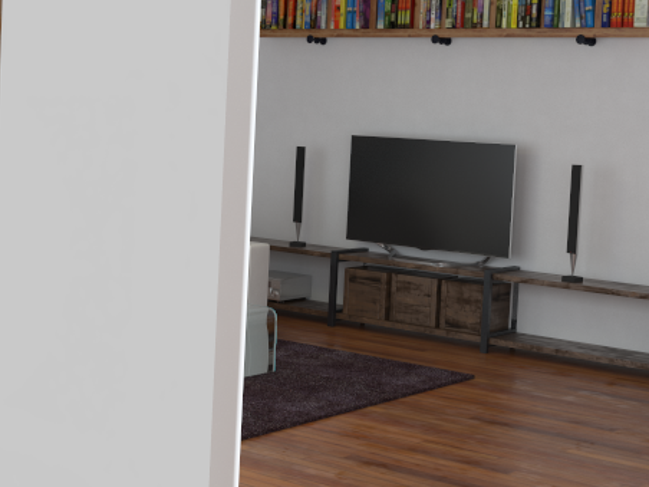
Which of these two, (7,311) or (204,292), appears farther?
(7,311)

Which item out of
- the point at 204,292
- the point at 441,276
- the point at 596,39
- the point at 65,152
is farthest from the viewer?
the point at 441,276

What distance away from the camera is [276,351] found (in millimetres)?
7371

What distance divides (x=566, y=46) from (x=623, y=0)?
1.69 feet

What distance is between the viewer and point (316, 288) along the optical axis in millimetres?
8978

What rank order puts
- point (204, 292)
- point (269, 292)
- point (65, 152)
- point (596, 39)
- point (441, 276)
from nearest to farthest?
point (204, 292)
point (65, 152)
point (596, 39)
point (441, 276)
point (269, 292)

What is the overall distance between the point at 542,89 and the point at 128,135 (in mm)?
5193

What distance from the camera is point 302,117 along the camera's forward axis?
8.98 meters

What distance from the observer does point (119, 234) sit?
309cm

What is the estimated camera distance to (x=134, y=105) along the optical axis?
3.04m

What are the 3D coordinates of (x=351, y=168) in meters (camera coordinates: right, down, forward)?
(0.18, -0.50, 8.51)

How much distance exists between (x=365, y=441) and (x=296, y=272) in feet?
12.0

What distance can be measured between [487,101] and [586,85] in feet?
2.23

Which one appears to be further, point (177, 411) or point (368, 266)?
point (368, 266)

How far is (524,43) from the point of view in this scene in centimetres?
792

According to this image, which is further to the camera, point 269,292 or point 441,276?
point 269,292

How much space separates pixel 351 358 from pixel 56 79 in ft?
14.1

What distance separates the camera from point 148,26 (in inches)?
118

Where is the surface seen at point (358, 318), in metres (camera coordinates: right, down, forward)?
(0.22, 0.49, 8.36)

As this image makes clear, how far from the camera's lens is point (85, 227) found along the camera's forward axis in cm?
316

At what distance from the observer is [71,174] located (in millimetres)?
3178

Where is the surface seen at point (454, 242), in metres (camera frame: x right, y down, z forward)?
(0.82, -0.01, 8.08)

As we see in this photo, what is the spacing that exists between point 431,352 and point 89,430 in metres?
4.69
